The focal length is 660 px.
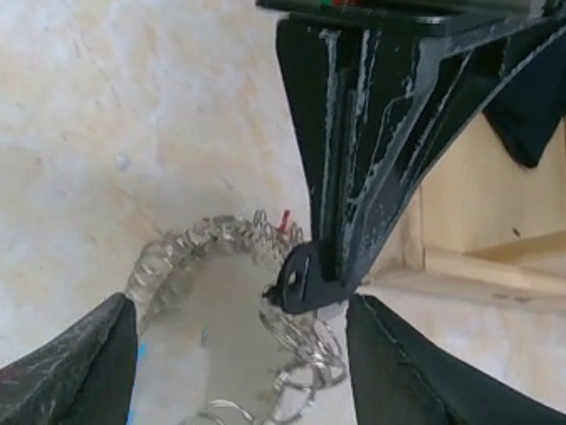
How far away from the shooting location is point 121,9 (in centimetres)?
38.6

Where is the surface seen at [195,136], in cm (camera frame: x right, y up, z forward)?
(-5.2, 4.5, 39.4)

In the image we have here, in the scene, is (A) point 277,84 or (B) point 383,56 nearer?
(B) point 383,56

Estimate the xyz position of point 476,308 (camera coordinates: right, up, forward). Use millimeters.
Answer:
(141, -70, 484)

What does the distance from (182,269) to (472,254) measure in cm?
21.4

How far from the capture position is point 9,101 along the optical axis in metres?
0.341

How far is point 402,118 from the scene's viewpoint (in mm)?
171

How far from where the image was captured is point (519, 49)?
213 mm

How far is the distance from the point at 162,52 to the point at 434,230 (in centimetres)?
22.4

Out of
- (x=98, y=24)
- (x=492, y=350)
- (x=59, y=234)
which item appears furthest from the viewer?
(x=492, y=350)

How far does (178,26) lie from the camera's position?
0.404 metres

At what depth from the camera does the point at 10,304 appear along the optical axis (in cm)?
32.0

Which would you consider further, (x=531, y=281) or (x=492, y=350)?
(x=492, y=350)

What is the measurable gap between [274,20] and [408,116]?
0.966 feet

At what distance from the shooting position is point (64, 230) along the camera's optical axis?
34.2 cm

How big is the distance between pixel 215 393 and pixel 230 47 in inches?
8.40

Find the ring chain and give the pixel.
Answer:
[229, 373]

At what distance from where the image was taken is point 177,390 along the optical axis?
1.165ft
